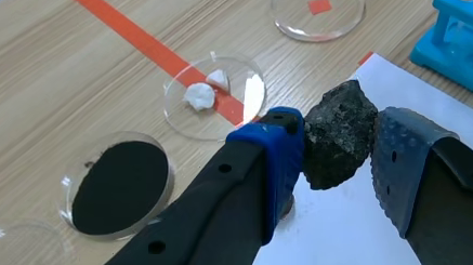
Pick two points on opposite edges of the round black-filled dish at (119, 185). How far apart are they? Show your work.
True size: about 8.6 cm
Opposite edges: (73, 226), (160, 145)
Apparent size = sqrt((160 - 73)^2 + (226 - 145)^2) = 119 px
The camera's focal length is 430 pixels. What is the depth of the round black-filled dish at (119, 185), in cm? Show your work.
Distance from the camera = focal length * true size / apparent size = 430 * 8.6 / 119 = 31.1 cm
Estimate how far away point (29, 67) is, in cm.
40.7
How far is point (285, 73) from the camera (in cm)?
37.7
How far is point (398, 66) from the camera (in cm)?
37.0
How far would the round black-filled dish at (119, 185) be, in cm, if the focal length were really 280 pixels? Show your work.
Distance from the camera = focal length * true size / apparent size = 280 * 8.6 / 119 = 20.2 cm
